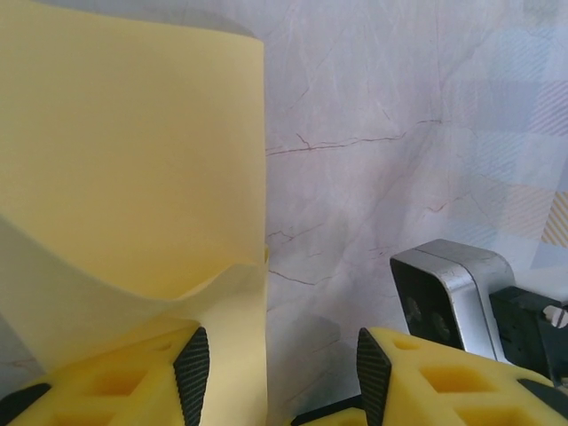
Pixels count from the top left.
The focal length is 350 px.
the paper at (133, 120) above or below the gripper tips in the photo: Above.
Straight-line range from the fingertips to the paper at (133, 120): 6.6 centimetres.
